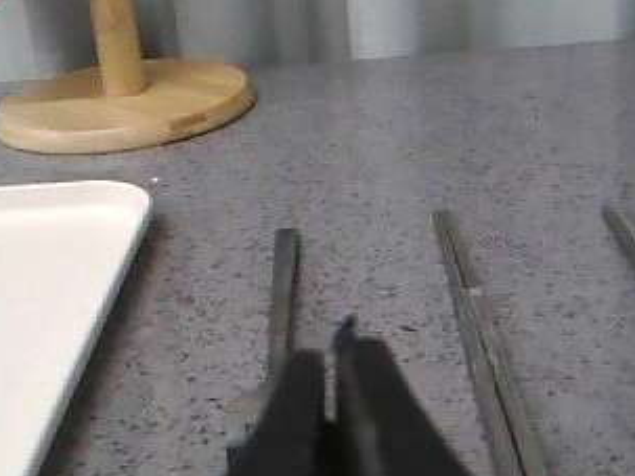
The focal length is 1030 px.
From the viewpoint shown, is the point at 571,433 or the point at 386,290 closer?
the point at 571,433

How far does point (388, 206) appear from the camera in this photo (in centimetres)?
44.7

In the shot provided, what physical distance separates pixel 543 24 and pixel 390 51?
0.101 m

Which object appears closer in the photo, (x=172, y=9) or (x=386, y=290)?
(x=386, y=290)

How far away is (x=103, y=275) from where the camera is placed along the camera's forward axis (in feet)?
1.330

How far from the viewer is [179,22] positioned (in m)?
0.676

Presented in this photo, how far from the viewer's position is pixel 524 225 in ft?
1.379

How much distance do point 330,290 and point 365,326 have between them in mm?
30

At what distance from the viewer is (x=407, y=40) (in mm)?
666

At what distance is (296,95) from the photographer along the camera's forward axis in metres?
0.608

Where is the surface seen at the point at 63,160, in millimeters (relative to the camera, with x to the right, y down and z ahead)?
(-132, -40, 536)

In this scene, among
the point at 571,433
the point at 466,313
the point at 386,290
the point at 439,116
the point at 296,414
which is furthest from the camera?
the point at 439,116

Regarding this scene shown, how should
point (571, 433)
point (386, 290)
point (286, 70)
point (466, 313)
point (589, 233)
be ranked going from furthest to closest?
1. point (286, 70)
2. point (589, 233)
3. point (386, 290)
4. point (466, 313)
5. point (571, 433)

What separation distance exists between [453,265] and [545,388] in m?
0.081

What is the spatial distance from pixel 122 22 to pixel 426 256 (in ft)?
0.884

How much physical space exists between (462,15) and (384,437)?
607 millimetres

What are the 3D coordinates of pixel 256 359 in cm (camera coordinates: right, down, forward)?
(-2.0, 4.0, 34.4)

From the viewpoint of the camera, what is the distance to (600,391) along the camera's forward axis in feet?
1.026

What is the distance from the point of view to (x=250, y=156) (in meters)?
0.517

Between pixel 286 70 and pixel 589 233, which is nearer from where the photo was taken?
pixel 589 233

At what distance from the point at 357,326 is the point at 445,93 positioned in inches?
10.44

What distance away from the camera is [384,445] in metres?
0.091

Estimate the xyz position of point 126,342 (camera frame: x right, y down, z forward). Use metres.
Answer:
(-0.066, 0.036, 0.361)
